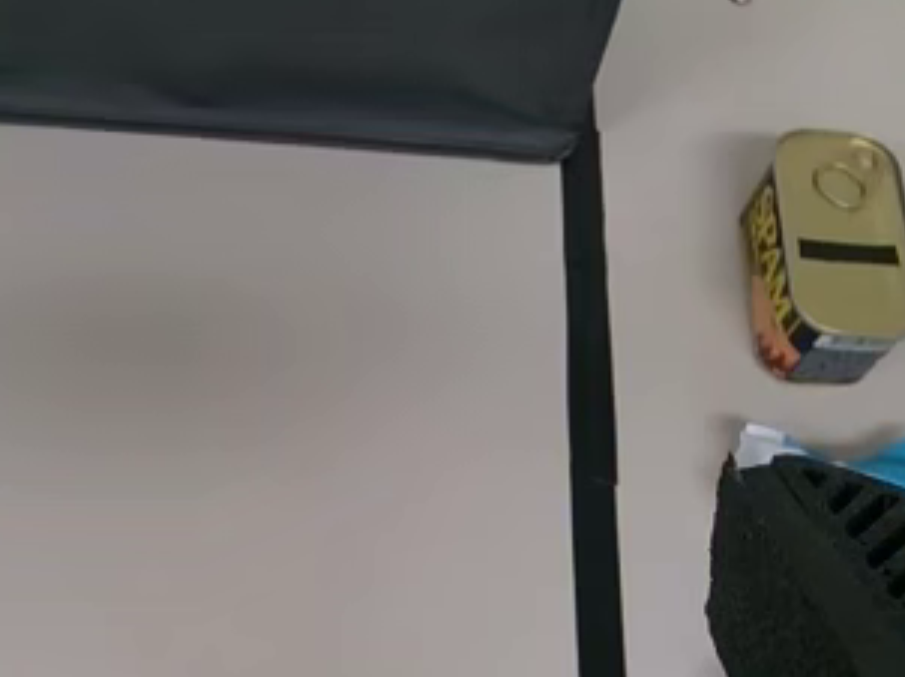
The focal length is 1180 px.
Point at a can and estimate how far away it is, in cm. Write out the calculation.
Position in the image: (828, 226)
Edges: (816, 129), (847, 381)
Size in pixels = sqrt((847 - 816)^2 + (381 - 129)^2) = 254 px
True size: about 11.1 cm
Distance from the camera = focal length * true size / size in pixels = 1180 * 11.1 / 254 = 51.6 cm
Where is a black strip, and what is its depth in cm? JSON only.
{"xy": [582, 187], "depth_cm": 53.5}
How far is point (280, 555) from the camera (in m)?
0.452
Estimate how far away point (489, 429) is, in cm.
48.0
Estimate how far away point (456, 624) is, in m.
0.445
